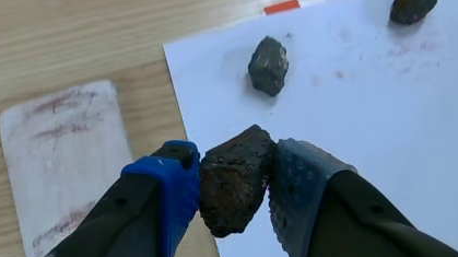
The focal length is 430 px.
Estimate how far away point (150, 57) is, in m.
0.233
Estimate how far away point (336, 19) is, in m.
0.235
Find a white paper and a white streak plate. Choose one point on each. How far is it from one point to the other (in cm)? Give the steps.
White paper: pixel (401, 137), depth ≈ 22.3 cm
White streak plate: pixel (65, 164), depth ≈ 21.2 cm
Offset across the image ≈ 17.3 cm
Depth offset = 22.3 - 21.2 = 1.1 cm
Total distance = √(offset across the image² + depth offset²) = √(17.3² + 1.1²) = 17.3 cm
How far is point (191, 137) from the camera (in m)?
0.224
